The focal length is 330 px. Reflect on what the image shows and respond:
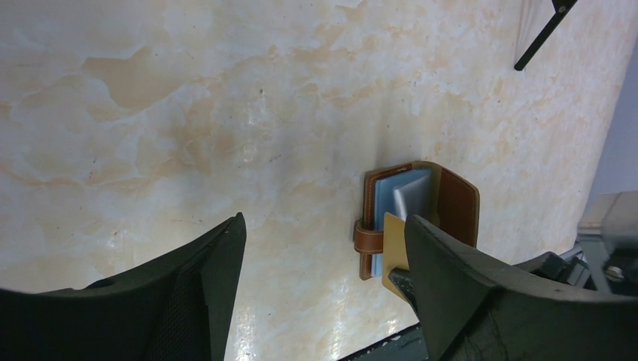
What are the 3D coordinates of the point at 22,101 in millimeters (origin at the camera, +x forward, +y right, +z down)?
(142, -133, -35)

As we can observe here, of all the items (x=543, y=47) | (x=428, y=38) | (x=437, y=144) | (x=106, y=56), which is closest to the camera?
(x=106, y=56)

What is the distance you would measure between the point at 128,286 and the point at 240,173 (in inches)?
5.66

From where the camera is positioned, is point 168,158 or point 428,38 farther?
point 428,38

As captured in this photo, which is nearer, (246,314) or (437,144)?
(246,314)

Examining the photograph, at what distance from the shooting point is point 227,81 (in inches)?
7.49

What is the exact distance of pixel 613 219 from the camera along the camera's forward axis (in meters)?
0.139

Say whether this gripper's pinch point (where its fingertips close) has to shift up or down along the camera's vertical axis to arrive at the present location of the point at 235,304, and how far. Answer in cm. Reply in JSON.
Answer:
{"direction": "down", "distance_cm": 7.0}

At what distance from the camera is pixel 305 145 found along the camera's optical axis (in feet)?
0.760

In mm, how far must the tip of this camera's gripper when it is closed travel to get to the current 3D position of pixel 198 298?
68

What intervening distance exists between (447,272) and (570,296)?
39mm

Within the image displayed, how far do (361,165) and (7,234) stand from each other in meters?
0.217

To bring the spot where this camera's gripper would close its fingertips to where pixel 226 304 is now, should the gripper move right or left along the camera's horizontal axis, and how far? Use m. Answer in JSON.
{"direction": "left", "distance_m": 0.036}

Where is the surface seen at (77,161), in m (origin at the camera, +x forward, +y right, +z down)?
(0.158, -0.121, -0.010)

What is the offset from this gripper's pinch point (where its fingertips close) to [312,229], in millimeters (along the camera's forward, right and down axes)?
(106, -9, 19)

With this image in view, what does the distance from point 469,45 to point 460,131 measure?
0.083 metres

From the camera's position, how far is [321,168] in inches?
9.64

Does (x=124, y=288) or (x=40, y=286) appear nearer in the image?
(x=124, y=288)

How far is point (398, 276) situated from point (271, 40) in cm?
19.8

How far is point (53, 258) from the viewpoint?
163 millimetres

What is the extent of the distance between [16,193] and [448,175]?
0.285m

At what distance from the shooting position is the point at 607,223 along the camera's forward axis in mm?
138

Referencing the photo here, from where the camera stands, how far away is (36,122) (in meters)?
0.146

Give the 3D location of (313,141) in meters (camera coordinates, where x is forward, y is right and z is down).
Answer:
(0.235, -0.008, -0.028)

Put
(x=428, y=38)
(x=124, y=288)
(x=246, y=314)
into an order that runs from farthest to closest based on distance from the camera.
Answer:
(x=428, y=38), (x=246, y=314), (x=124, y=288)

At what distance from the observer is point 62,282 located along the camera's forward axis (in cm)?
16.8

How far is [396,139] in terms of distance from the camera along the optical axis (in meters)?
0.283
